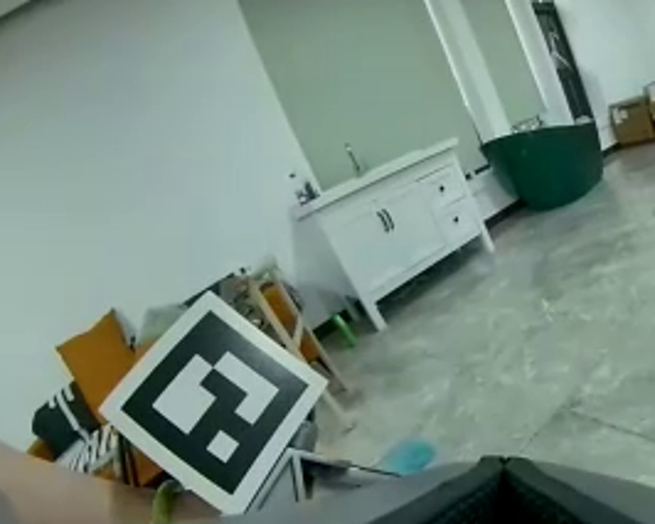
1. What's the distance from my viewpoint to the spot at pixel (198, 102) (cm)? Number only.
233.8
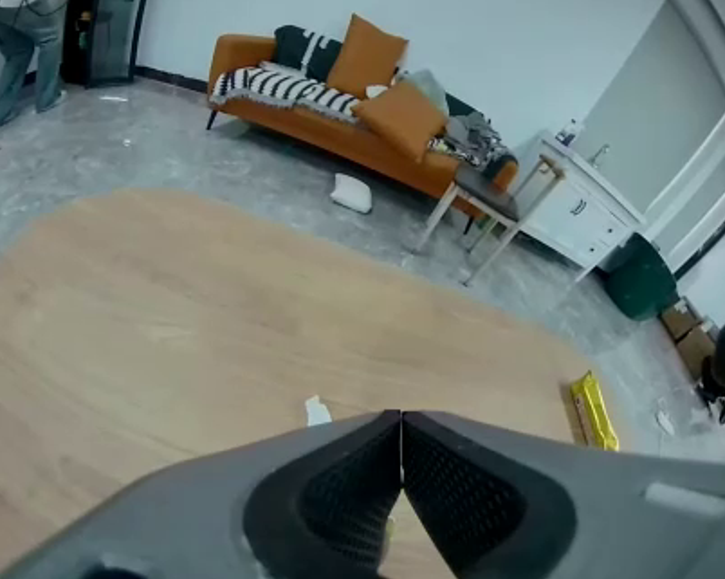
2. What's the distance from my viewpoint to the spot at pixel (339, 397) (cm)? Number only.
24.8
